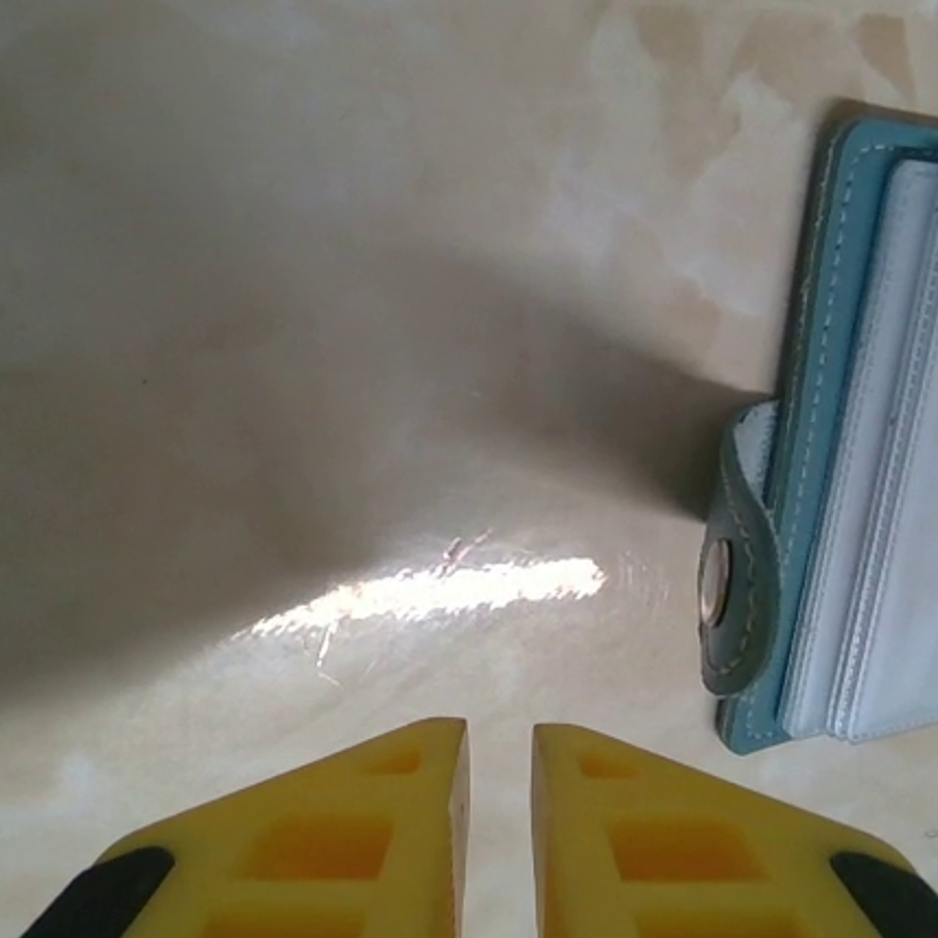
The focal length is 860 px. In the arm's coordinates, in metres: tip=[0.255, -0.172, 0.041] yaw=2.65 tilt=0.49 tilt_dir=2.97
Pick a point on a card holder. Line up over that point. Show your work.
Card holder: at (847, 486)
Where the gripper would land: (407, 640)
Gap right in the image: about 0.069 m
Gap up in the image: about 0.015 m
Image right, in the arm's axes = (cos(yaw), sin(yaw)) = (cos(2.65), sin(2.65)) = (-0.882, 0.472)
Image up, in the arm's axes = (-sin(yaw), cos(yaw)) = (-0.472, -0.882)
Move = gap right * image right + gap up * image up = 0.069 * (-0.882, 0.472) + 0.015 * (-0.472, -0.882) = (-0.068, 0.019) m
Goal = tip + move = (0.255, -0.172) + (-0.068, 0.019) = (0.187, -0.153) m
Length of the move = sqrt((-0.068)^2 + 0.019^2) = 0.071 m
Lined up before moving (within 0.02 m)? 0.071 >= 0.02, so no
